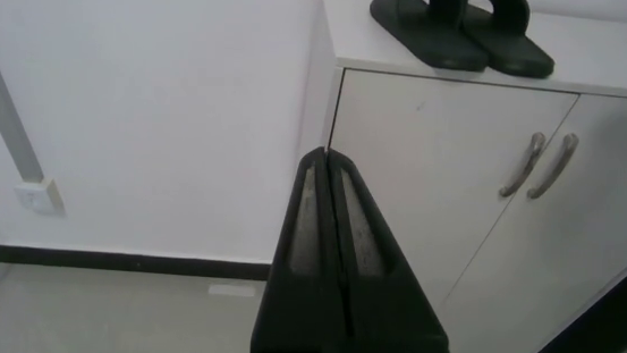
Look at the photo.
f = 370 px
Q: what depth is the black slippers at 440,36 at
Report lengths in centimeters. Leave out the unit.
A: 31.7
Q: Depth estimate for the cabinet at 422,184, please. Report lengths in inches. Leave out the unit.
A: 14.4
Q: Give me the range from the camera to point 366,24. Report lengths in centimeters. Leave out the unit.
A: 35.0
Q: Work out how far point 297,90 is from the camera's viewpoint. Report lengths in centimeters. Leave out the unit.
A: 53.7
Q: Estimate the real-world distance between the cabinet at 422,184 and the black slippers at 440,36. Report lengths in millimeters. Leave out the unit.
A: 135
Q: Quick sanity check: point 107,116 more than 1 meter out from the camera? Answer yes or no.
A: No
